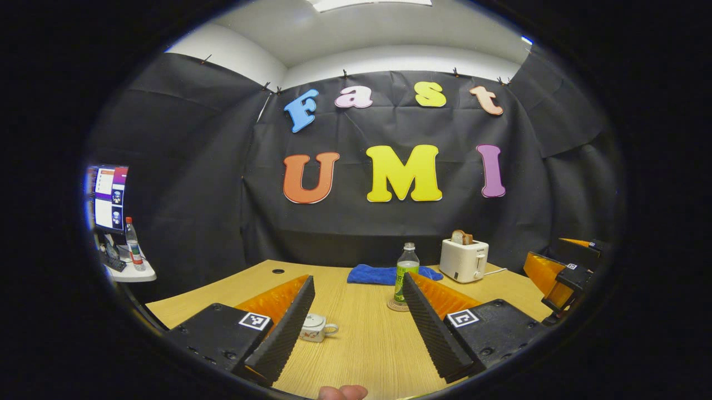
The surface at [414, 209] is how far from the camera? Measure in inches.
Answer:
28.9
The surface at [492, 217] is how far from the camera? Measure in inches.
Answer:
25.7
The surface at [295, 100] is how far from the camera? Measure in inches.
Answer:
38.0
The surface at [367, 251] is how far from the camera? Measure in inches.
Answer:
29.8
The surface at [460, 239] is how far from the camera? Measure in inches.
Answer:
21.7
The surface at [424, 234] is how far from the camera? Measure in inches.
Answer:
27.9
